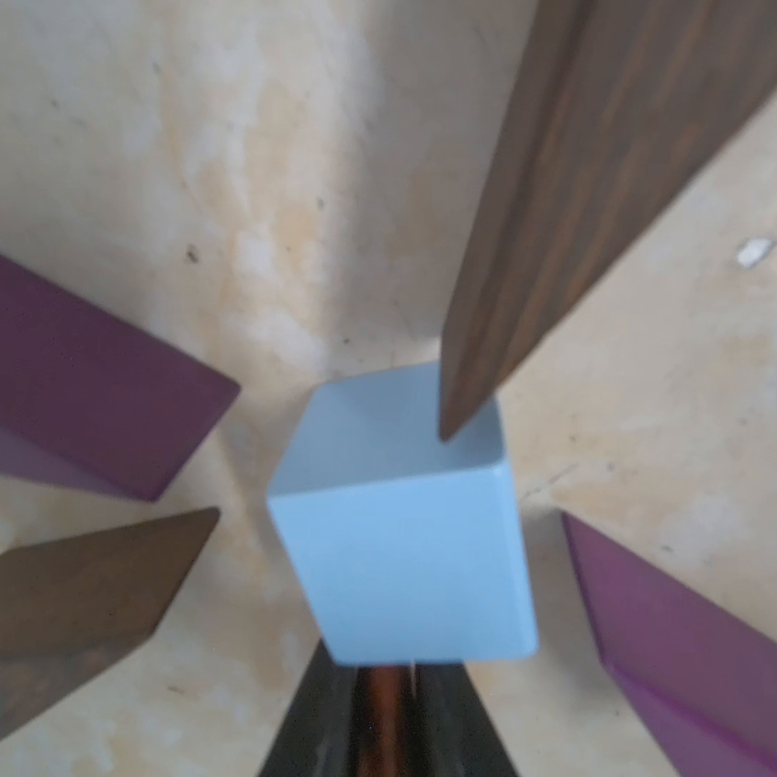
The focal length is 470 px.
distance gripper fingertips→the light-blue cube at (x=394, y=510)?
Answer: Estimated at 5.5 cm.
